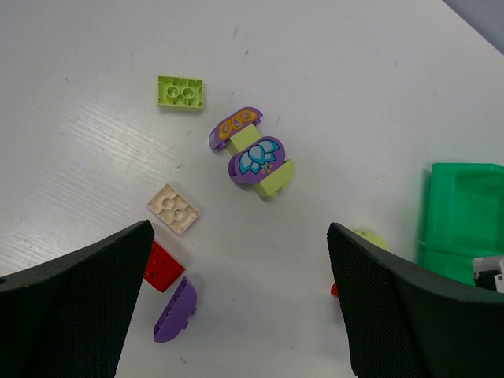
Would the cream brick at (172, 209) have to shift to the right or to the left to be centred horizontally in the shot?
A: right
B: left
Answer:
A
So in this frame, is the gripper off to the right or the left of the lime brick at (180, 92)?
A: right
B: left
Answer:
A
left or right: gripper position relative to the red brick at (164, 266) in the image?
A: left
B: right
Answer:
B
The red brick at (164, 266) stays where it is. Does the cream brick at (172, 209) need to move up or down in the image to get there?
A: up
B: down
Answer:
B
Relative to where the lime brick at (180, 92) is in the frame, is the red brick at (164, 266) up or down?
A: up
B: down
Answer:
B
